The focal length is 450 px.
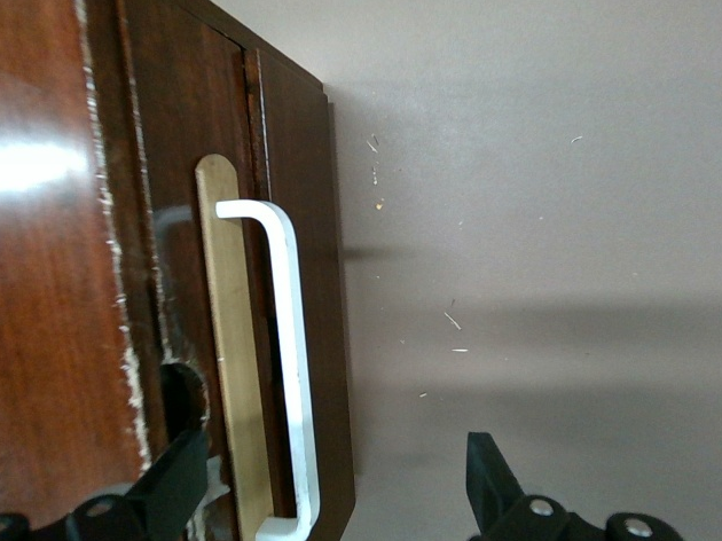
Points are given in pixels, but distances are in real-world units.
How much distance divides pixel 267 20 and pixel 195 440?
1.026 feet

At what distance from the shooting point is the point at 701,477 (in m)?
0.296

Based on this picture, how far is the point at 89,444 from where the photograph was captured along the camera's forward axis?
0.162 m

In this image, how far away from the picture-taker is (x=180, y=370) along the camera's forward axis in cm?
17.0

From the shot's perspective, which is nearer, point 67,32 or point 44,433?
point 67,32

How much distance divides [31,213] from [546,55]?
0.970 ft

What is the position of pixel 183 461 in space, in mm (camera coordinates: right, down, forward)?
(-54, 58, 134)

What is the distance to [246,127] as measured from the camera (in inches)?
8.54

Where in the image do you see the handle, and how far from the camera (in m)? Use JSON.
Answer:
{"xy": [291, 374], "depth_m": 0.192}

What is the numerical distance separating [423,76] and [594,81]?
111mm

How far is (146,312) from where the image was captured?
0.156 meters

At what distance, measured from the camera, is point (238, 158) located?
209mm

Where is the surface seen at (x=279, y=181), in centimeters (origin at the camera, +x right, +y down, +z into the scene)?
(-4.4, -4.8, 24.0)

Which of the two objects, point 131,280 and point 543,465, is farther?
point 543,465

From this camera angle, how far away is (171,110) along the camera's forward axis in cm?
16.6

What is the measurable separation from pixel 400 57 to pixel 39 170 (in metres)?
0.242

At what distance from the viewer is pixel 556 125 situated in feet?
0.956

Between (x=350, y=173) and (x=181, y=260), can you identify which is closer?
(x=181, y=260)
